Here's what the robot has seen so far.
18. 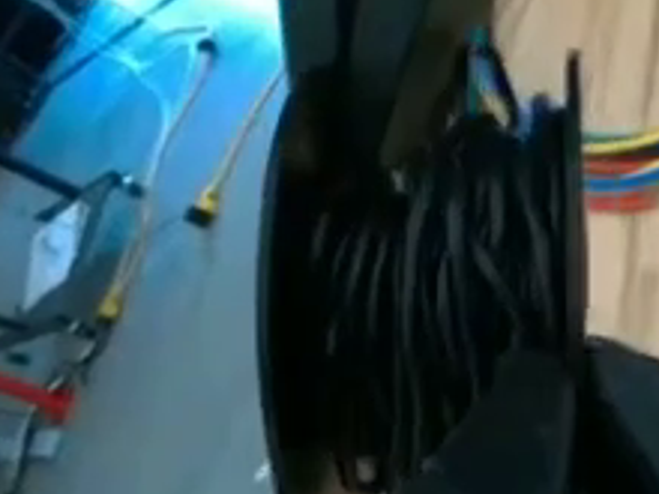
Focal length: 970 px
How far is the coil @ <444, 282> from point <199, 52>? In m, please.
3.61

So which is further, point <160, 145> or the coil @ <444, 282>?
point <160, 145>

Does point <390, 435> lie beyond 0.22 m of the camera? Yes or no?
No.

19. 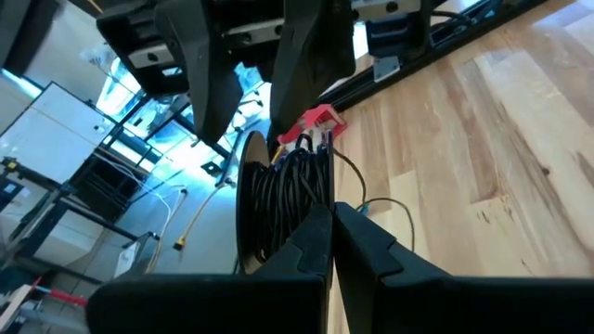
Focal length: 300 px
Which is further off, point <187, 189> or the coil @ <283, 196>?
point <187, 189>

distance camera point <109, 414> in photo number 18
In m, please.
2.82

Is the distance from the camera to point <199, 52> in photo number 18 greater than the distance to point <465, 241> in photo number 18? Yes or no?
Yes.

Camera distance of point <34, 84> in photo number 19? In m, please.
3.62

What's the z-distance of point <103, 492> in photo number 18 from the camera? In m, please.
2.62

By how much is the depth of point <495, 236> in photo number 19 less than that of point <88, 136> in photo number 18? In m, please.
3.77

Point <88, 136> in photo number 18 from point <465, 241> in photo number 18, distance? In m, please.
4.09

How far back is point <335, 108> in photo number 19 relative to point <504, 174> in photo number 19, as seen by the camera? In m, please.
0.30

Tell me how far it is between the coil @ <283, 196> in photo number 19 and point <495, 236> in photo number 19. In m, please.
0.27

